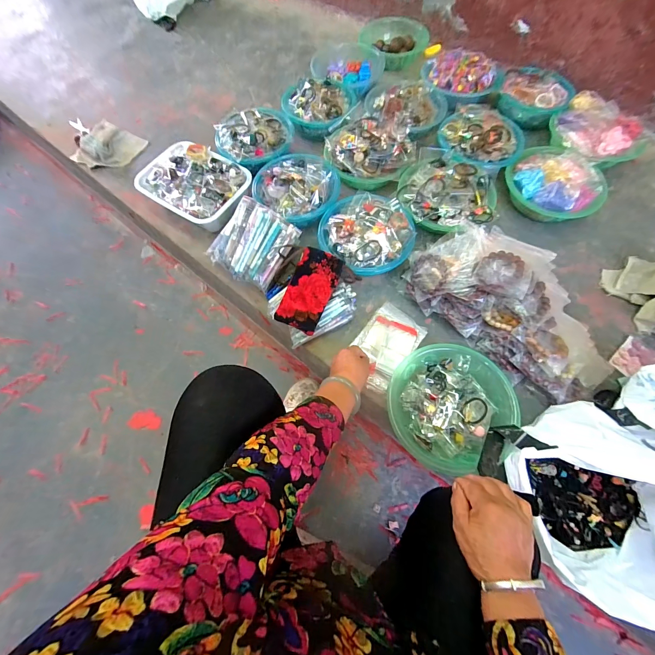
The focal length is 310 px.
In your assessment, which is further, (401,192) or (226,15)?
(226,15)

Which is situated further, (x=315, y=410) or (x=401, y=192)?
(x=401, y=192)

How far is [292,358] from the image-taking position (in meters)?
0.896

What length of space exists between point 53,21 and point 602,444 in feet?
7.845

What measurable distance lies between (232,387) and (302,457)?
14.4 centimetres

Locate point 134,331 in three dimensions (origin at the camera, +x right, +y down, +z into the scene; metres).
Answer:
(-0.595, 0.011, 0.943)

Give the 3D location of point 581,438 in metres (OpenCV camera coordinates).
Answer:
(0.432, 0.190, 0.520)

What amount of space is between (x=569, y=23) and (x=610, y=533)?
131.6 cm

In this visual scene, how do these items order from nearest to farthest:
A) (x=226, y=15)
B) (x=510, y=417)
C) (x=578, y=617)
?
(x=510, y=417)
(x=578, y=617)
(x=226, y=15)

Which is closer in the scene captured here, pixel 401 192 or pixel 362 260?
pixel 362 260

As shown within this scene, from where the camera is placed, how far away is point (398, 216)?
2.421ft

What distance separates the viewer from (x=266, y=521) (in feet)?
0.844

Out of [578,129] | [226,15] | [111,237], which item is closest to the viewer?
[578,129]

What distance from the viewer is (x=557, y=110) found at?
2.801 feet

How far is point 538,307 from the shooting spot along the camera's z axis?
1.956ft

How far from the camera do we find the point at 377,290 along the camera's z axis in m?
0.754

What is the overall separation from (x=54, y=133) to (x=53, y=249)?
377 mm

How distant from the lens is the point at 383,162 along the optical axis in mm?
811

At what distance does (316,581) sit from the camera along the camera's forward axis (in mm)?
341

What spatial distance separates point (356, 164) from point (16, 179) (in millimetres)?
1316

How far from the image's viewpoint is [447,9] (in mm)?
1056

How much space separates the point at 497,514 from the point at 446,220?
2.044 ft

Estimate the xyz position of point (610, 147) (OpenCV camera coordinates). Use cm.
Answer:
(73.6, -46.8, 79.4)
